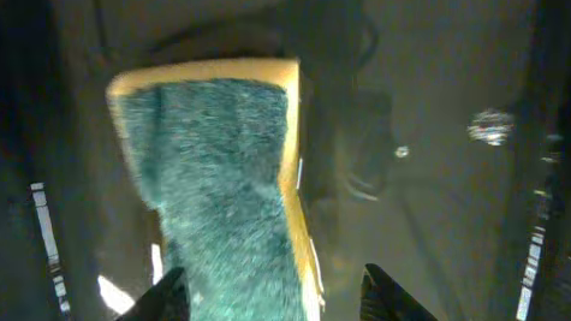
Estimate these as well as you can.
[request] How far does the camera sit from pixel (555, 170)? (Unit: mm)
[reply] Around 122 mm
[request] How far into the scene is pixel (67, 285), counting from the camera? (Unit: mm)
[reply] Around 155 mm
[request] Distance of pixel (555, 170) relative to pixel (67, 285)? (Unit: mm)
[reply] Around 181 mm
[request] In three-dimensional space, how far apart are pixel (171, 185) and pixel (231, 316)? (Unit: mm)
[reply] Around 47 mm
